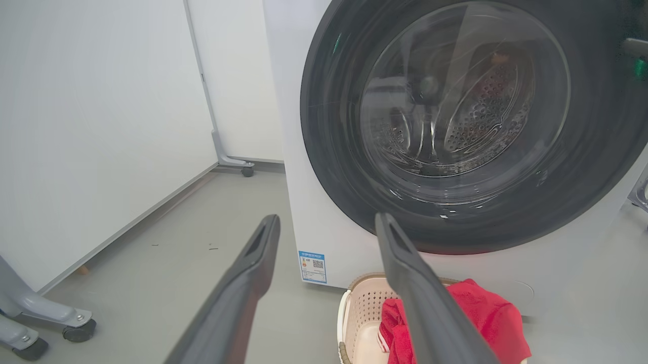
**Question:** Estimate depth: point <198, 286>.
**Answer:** approximately 0.643 meters

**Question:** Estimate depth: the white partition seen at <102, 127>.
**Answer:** approximately 0.652 meters

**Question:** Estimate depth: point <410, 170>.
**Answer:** approximately 0.432 meters

